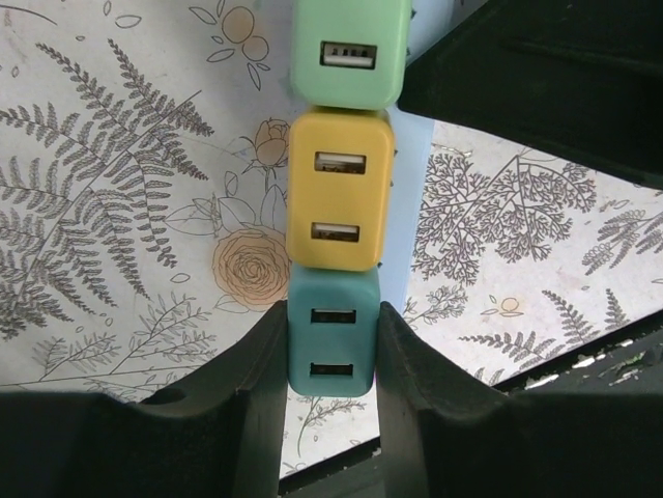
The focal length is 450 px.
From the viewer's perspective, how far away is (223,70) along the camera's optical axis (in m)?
0.170

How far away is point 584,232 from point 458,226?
0.054 m

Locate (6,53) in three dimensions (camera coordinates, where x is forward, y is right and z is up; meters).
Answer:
(0.173, -0.125, 0.075)

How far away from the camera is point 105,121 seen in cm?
18.1

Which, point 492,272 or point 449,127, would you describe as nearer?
point 449,127

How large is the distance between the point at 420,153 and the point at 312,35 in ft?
0.214

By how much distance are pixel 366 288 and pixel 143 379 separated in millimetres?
165

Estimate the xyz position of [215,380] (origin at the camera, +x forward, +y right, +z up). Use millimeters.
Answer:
(83, -21, -24)

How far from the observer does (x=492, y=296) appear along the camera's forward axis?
0.655 feet

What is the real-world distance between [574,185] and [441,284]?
0.068 m

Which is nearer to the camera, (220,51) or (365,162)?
(365,162)

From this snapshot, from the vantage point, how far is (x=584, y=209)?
0.181m

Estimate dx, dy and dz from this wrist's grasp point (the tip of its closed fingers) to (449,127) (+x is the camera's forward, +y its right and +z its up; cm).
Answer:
(2.4, 4.4, 6.8)

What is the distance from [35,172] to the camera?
191mm

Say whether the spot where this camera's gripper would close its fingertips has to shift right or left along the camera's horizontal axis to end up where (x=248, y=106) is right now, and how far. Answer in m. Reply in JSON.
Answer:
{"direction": "left", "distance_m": 0.034}

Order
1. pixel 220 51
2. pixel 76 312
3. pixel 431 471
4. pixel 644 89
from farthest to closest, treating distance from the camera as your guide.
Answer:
pixel 76 312 → pixel 220 51 → pixel 644 89 → pixel 431 471

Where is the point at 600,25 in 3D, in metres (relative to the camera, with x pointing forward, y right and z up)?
(0.100, 0.062, 0.051)

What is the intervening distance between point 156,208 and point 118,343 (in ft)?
0.255

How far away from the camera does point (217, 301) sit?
21.0 centimetres

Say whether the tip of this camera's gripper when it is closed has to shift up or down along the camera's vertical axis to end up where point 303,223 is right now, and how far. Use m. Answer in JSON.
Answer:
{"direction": "up", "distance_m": 0.027}

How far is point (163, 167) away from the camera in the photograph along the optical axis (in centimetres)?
18.6

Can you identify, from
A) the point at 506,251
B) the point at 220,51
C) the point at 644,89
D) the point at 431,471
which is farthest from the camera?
the point at 506,251

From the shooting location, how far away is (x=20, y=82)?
0.177m

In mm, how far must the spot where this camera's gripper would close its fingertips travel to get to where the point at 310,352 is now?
26

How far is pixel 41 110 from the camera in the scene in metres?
0.181

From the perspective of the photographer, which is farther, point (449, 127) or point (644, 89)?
point (449, 127)
